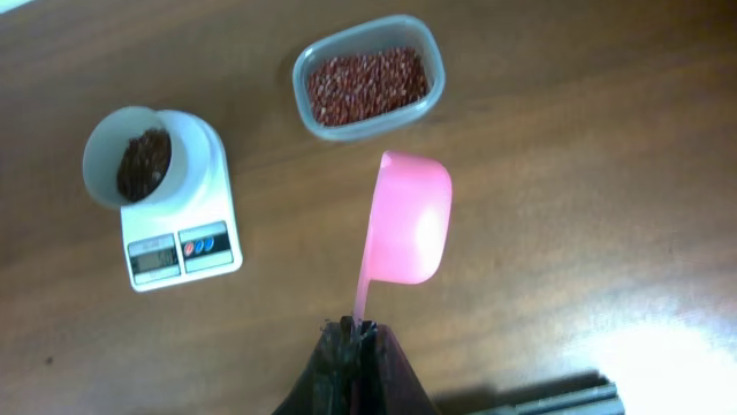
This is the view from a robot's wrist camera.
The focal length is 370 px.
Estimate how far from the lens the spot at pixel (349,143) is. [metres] Around 0.477 metres.
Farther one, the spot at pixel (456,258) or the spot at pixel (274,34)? The spot at pixel (274,34).
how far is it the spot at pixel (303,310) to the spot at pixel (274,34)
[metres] Around 0.380 metres.
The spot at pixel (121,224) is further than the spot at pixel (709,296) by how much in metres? Around 0.133 metres.
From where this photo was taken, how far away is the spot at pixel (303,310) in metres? Around 0.451 metres.
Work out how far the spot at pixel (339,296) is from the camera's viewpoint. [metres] Around 0.446 metres.
